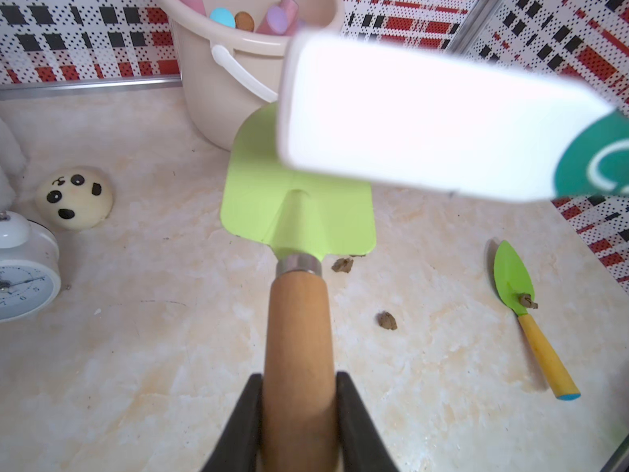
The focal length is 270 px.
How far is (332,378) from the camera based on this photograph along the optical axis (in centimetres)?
8.3

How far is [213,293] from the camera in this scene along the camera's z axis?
0.32 meters

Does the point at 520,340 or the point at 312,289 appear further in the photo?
the point at 520,340

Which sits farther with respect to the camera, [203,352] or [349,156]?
[203,352]

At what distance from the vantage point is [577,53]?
558 millimetres

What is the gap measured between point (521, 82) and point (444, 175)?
0.03 m

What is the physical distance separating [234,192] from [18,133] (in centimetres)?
41.5

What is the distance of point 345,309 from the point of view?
35.6 cm

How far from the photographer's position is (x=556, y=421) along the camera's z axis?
0.38 meters

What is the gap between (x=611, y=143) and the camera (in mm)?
79

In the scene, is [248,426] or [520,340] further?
[520,340]

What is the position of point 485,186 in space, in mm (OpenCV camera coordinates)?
(51, -14, 84)

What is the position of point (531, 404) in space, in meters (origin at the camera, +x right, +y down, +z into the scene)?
(0.282, 0.206, 0.375)

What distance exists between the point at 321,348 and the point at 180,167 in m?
0.37

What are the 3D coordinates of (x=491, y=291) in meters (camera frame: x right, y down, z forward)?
(0.271, 0.080, 0.437)

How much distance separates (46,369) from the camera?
0.791 ft

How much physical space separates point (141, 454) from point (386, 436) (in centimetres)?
24.7

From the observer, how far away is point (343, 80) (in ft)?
0.21

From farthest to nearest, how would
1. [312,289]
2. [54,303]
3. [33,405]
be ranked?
1. [54,303]
2. [33,405]
3. [312,289]

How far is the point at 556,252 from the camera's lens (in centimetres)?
52.1

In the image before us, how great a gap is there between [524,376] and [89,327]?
538mm

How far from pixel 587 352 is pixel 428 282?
269 millimetres

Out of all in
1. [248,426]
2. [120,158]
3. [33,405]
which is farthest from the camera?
[120,158]
